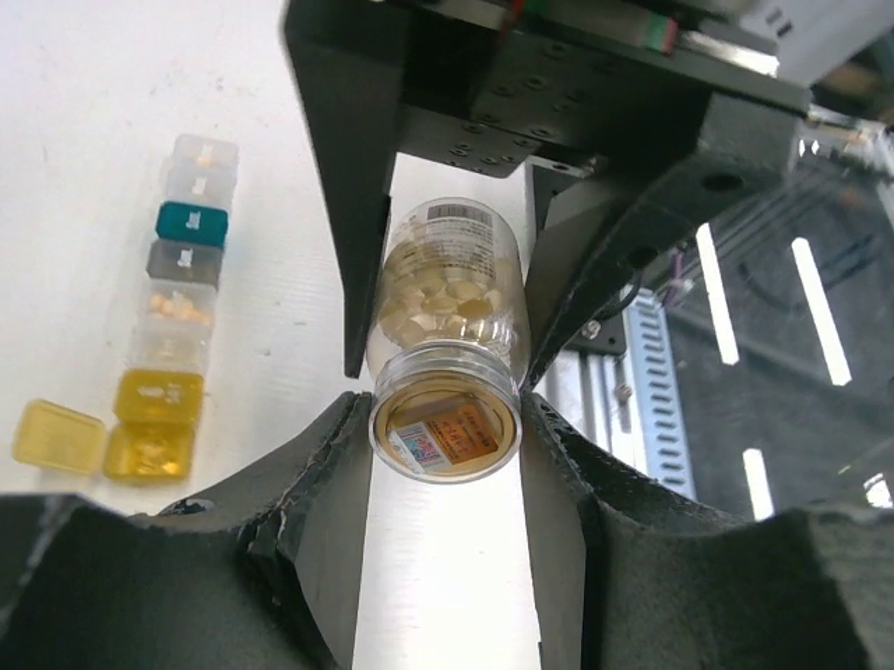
Prompt: The yellow lid — how long is it?
Response: About 4.1 cm

Prompt: Camera-wise, the containers or the yellow lid, which is closer?
Response: The yellow lid

Prompt: For a two-finger grasp, how wide is the yellow lid?
Response: About 2.8 cm

Prompt: What distance separates the yellow lid located at (56, 432) from the containers located at (175, 281)?
Response: About 10.6 cm

